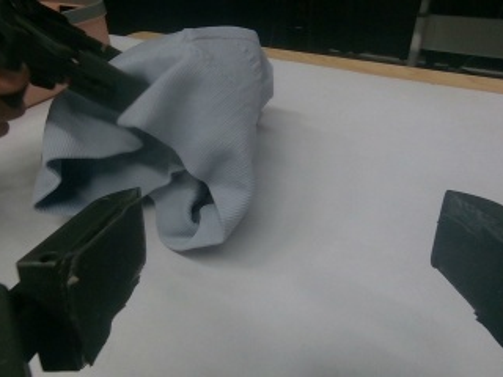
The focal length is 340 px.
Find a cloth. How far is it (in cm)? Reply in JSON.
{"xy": [195, 153], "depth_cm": 19.7}
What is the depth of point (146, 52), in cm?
20.1
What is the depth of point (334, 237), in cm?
22.3
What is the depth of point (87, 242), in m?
0.066
